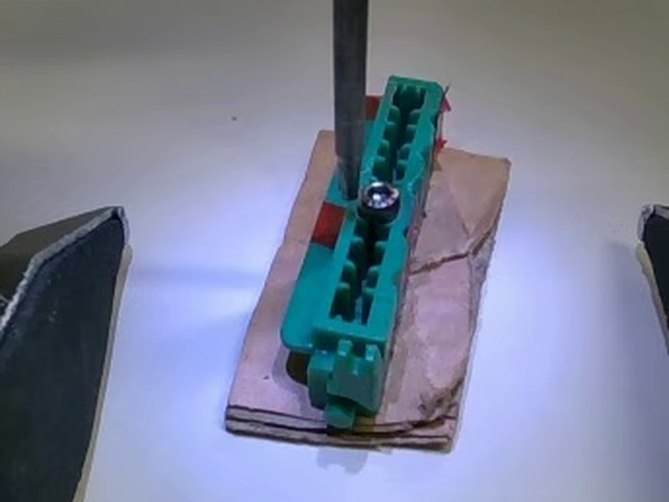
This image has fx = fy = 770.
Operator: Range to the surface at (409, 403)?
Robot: 9.5 cm.
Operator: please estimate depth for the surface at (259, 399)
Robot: 9.6 cm.
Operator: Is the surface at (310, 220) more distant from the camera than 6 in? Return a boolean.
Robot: False
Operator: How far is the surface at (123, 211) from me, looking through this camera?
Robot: 10.5 cm.
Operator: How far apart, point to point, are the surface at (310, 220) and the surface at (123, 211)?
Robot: 2.7 cm.
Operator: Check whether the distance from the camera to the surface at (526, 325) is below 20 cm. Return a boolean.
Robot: True
